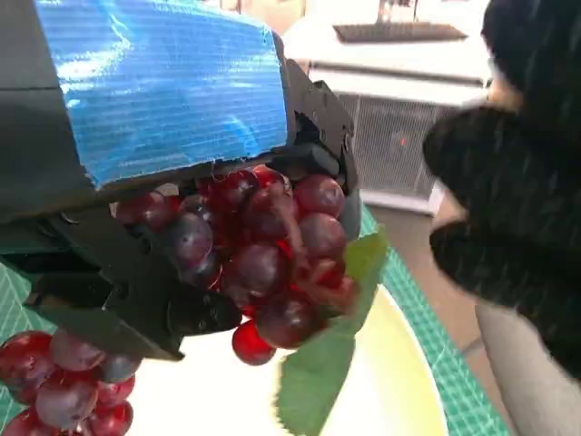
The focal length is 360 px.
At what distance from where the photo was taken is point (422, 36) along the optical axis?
1.169m

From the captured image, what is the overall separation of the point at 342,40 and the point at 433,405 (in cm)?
117.0

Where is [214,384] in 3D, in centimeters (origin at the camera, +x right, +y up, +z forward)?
(-6.2, -13.6, 29.3)

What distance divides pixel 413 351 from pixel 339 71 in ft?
3.640

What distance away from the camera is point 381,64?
112.2cm

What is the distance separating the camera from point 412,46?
1.145 m

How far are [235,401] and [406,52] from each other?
1.140m

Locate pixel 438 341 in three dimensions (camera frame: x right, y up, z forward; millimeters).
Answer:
(143, -115, 339)

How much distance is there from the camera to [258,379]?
0.300 metres

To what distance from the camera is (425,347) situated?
1.091ft

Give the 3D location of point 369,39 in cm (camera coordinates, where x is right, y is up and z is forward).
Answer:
(25.9, 58.6, 114.7)

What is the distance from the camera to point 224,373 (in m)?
0.302

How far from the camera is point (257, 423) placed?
27.1cm

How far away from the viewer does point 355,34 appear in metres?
1.164

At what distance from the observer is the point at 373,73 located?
117.3cm

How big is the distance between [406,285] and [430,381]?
15.7cm
